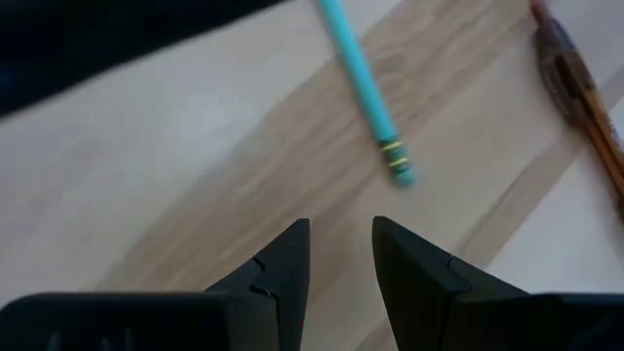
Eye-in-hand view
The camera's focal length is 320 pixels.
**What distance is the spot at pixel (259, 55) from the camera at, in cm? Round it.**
13 centimetres

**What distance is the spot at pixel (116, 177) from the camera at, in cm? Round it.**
11 centimetres

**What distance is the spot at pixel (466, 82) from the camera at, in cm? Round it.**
14 centimetres

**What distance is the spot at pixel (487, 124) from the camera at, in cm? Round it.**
14 centimetres

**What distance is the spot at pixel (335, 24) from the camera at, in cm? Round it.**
13 centimetres

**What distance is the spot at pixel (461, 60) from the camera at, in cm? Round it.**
14 centimetres

